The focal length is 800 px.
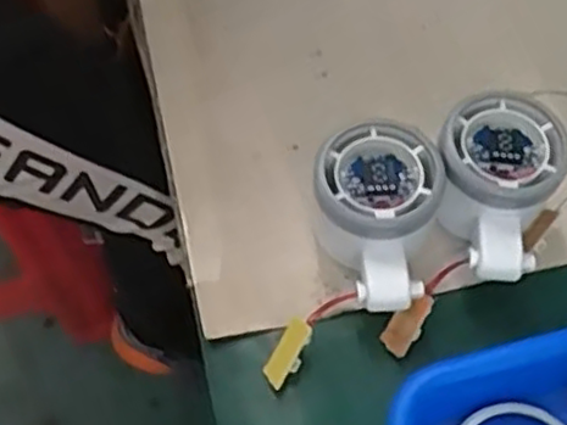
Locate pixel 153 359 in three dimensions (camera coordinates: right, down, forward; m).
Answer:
(-0.169, 0.191, 1.037)

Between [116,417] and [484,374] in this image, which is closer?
[484,374]

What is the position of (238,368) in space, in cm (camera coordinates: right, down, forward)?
(-2.0, 7.0, 36.1)

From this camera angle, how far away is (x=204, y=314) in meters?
0.367

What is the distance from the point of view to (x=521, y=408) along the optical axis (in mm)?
341

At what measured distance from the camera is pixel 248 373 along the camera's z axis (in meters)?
0.360

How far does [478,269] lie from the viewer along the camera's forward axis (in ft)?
1.157

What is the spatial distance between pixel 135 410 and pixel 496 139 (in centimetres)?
79.1

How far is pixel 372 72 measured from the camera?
44.4cm

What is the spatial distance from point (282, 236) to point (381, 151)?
0.067 m

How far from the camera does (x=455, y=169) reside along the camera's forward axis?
0.351 metres

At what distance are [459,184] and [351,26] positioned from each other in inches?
5.56

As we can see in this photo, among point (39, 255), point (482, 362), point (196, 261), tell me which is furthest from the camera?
point (39, 255)

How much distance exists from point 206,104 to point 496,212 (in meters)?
0.167

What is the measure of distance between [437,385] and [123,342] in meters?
0.785

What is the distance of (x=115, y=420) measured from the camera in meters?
1.030

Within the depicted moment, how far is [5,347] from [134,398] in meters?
0.189

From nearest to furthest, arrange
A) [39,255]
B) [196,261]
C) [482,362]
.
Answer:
[482,362]
[196,261]
[39,255]

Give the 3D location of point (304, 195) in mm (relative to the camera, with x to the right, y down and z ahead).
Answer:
(10, -9, 397)

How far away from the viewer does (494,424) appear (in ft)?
1.110

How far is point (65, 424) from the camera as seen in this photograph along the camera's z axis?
40.57 inches

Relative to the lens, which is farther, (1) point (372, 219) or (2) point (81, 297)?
(2) point (81, 297)

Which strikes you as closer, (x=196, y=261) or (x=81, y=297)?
(x=196, y=261)
